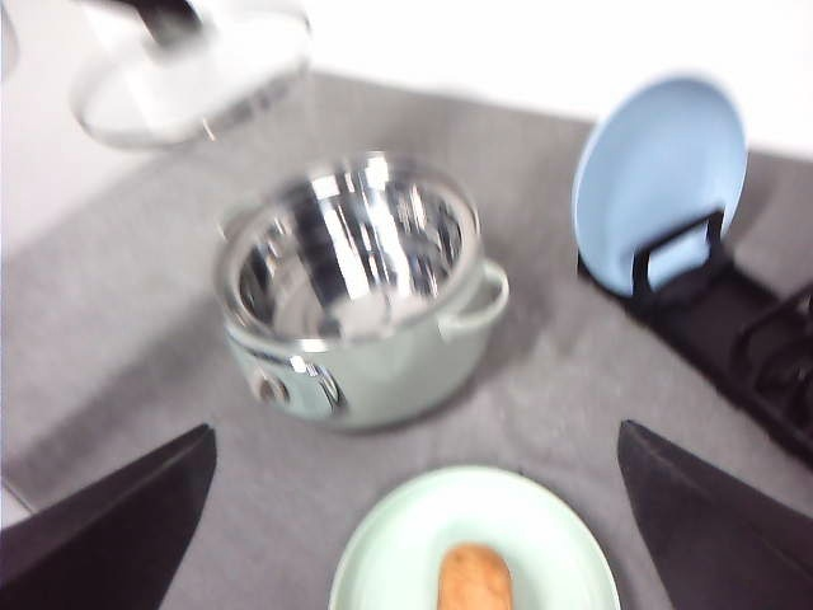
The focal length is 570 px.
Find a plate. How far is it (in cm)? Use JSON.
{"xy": [386, 545], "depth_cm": 44.9}
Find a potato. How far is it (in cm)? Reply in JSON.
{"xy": [475, 580], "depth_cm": 38.4}
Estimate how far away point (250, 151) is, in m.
0.904
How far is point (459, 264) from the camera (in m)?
0.476
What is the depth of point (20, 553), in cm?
6.9
